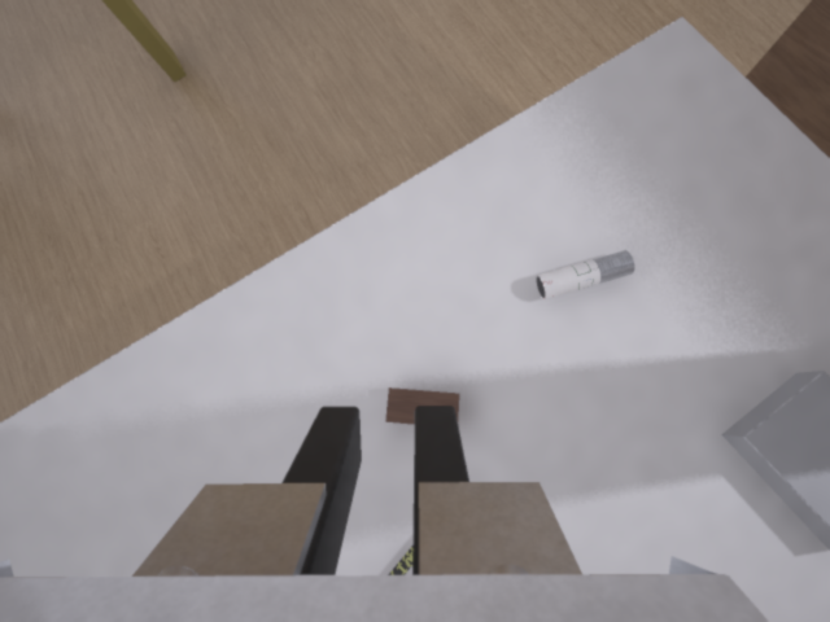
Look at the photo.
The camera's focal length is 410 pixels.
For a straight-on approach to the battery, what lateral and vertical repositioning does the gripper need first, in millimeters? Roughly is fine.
Right 126 millimeters, up 18 millimeters
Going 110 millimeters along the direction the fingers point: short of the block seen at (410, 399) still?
Yes
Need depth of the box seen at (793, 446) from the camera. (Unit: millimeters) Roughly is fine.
~246 millimeters
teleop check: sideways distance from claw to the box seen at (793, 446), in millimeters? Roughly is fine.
Right 234 millimeters
